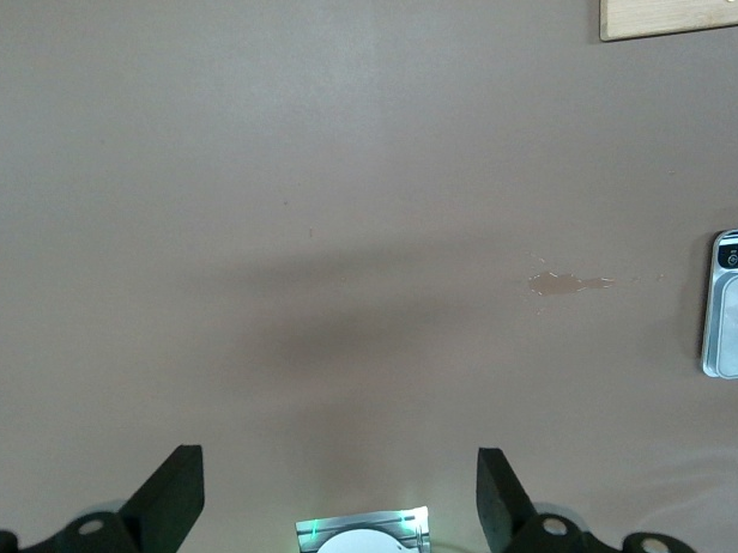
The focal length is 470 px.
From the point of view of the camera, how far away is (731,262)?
1.880ft

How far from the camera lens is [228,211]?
54.9 cm

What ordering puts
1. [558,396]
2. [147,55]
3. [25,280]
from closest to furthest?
[147,55], [25,280], [558,396]

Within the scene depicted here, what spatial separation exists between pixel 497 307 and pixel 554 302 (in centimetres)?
7.4

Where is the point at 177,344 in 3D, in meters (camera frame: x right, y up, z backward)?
(-0.244, -0.087, -0.592)

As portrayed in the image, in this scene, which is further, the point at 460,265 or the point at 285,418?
the point at 285,418

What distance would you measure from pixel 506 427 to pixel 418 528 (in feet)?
0.688

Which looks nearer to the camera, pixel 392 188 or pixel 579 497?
pixel 392 188

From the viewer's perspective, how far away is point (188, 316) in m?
0.583

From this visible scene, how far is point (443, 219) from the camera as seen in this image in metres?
0.563

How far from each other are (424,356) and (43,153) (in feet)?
1.676

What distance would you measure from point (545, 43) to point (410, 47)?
0.151 metres

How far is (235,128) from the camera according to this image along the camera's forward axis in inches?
20.61

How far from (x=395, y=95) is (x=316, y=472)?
51.1cm

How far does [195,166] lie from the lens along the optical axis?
53.3 centimetres

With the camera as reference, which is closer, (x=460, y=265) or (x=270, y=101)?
(x=270, y=101)

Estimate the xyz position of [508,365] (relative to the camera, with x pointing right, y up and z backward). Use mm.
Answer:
(188, -120, -622)

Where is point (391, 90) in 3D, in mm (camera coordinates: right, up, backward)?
(25, 208, -520)

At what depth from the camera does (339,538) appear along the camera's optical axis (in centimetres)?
67.1

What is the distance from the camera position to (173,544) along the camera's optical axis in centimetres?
12.6

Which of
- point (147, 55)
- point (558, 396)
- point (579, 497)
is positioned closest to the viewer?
point (147, 55)

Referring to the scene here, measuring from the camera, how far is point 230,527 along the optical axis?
2.221 feet

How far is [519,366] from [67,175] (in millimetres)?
604
